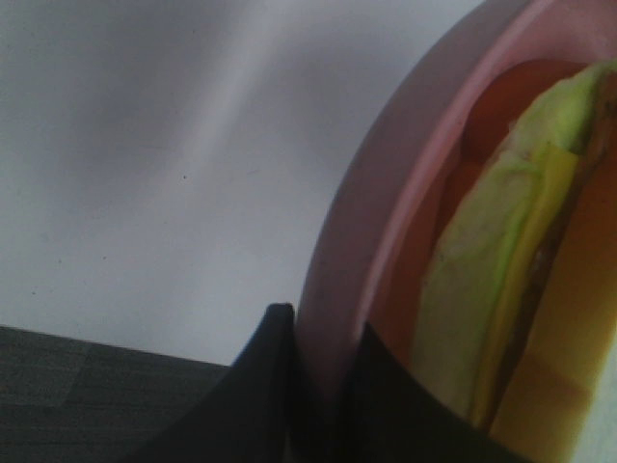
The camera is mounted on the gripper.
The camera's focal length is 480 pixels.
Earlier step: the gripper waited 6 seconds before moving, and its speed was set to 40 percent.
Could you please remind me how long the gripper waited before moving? 6 seconds
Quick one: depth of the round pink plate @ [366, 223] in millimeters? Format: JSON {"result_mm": 82}
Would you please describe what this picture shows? A close-up shows a curved pinkish rim, probably of a plate or bowl, with what look like sandwich pieces in green, yellow and orange inside it, next to a pale grey surface and a dark wood-like one.
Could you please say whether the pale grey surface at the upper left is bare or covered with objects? The part of it that is in view is bare.
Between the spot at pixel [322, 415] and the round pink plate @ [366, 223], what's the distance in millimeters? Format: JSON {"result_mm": 34}
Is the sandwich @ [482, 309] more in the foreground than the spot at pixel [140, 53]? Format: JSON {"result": true}
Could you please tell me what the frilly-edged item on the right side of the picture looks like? It looks like a pale green piece of lettuce, possibly a toy one.
